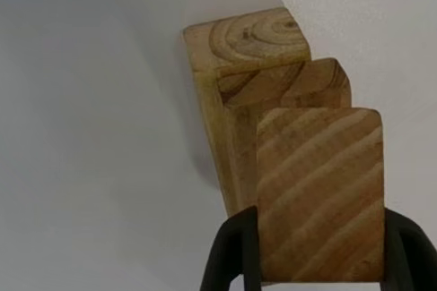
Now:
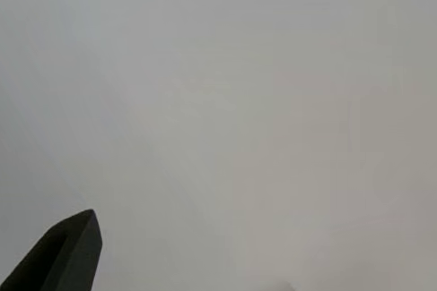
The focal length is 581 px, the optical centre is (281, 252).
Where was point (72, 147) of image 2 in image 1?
out of view
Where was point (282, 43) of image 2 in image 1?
out of view
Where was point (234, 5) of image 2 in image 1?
out of view
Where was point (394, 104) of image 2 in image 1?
out of view
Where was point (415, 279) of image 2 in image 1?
out of view
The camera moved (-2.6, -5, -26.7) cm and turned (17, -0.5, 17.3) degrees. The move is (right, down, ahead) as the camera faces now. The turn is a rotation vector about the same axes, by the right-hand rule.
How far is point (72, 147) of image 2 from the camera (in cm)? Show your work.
Match in image 1: out of view, so can't triangulate
Estimated depth ≈ 34.4 cm
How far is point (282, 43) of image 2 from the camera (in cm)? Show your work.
Match in image 1: out of view, so can't triangulate
Estimated depth ≈ 37.0 cm
